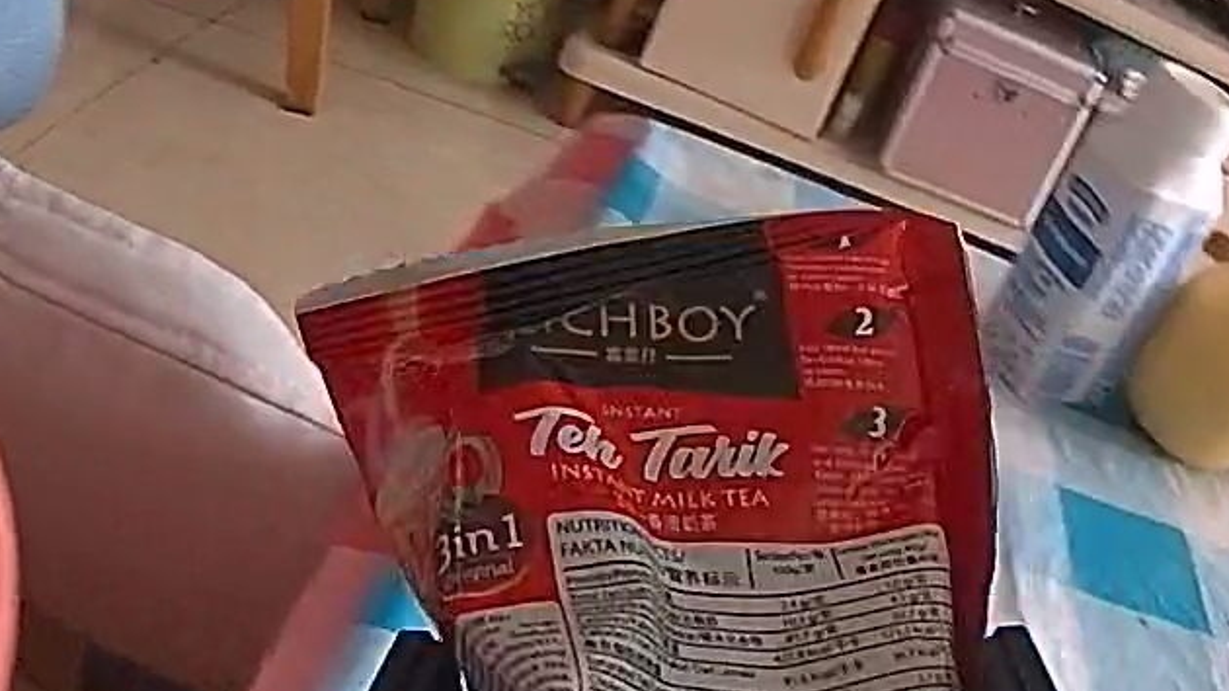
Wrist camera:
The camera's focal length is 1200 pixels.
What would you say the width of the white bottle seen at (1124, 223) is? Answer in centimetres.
5.9
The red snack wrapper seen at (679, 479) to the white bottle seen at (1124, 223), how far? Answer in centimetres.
33.7
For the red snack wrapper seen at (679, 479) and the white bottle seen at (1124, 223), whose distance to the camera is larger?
white bottle
